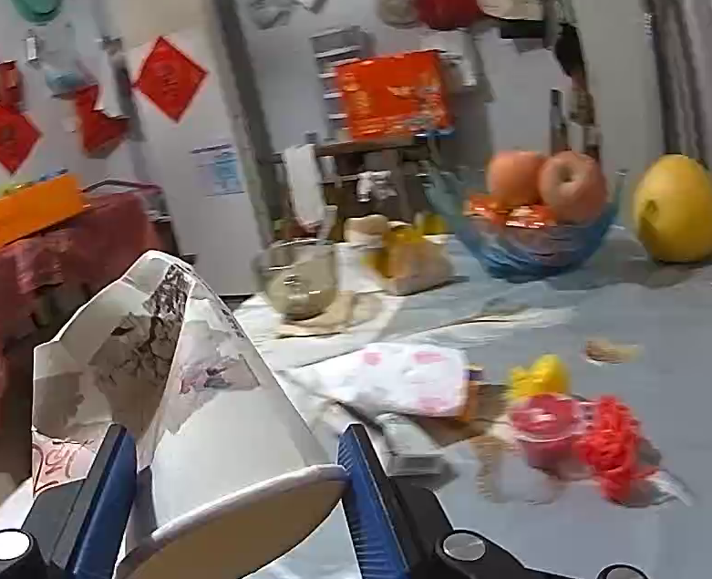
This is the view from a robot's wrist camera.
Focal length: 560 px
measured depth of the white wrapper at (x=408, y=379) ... 0.423 m
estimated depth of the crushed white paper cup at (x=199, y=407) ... 0.118 m
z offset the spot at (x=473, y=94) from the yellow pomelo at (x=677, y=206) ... 1.826 m
